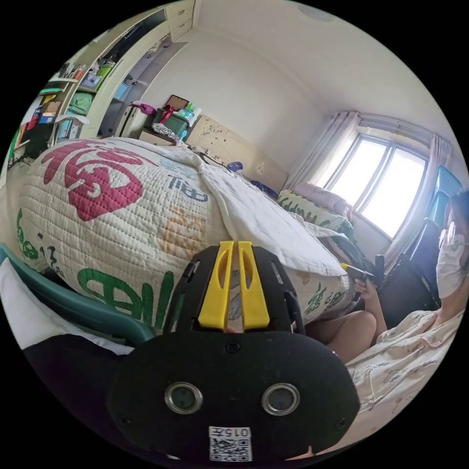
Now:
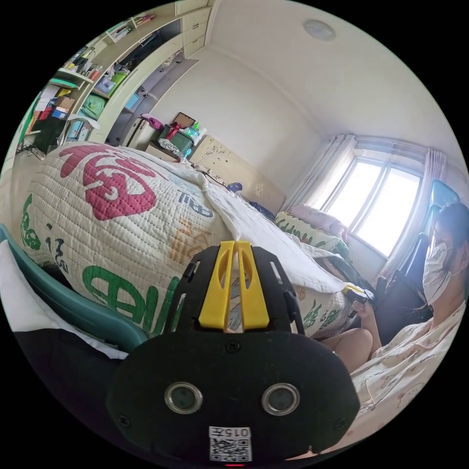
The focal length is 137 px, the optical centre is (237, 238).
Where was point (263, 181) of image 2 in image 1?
[264, 160]
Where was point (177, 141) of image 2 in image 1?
[171, 124]
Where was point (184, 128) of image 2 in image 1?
[178, 110]
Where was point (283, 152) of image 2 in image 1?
[284, 128]
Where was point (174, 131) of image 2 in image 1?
[168, 114]
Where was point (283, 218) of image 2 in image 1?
[286, 196]
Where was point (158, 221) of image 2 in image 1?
[146, 212]
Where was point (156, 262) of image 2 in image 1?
[146, 258]
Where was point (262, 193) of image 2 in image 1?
[263, 171]
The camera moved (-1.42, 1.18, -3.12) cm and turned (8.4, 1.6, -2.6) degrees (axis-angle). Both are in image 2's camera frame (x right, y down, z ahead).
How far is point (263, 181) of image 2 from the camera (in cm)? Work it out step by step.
Match in image 1: (264, 160)
Lens distortion: too large to triangulate
Estimated depth ≈ 332.2 cm
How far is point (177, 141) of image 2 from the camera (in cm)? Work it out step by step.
Match in image 1: (171, 124)
Lens distortion: too large to triangulate
Estimated depth ≈ 206.5 cm
